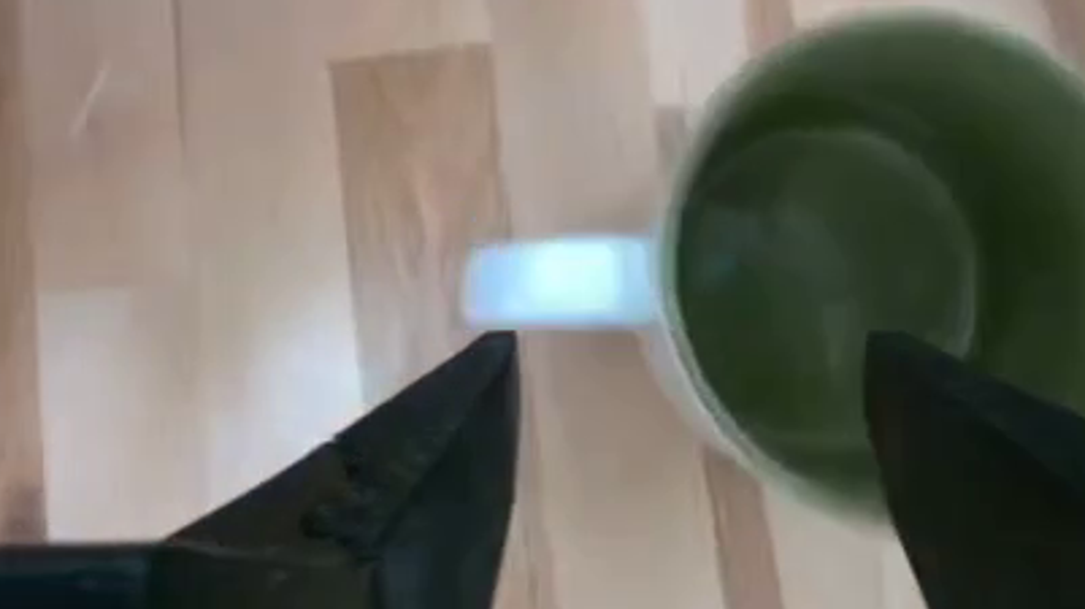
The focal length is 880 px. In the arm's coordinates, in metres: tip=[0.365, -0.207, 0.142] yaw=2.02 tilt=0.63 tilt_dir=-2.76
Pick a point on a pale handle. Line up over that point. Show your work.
Pale handle: pixel (550, 277)
Where the gripper would land: (633, 424)
Gap right in the image ≈ -0.022 m
Gap up in the image ≈ 0.037 m
Image right, in the arm's axes = (cos(yaw), sin(yaw)) = (cos(2.02), sin(2.02)) = (-0.434, 0.901)
Image up, in the arm's axes = (-sin(yaw), cos(yaw)) = (-0.901, -0.434)
Move = gap right × image right + gap up × image up = -0.022 × (-0.434, 0.901) + 0.037 × (-0.901, -0.434) = (-0.024, -0.036) m
Goal = tip + move = (0.365, -0.207) + (-0.024, -0.036) = (0.341, -0.243) m
Distance to move = √((-0.024)² + (-0.036)²) = 0.043 m
Lined up to begin with (within 0.02 m)? 0.043 ≥ 0.02, so no
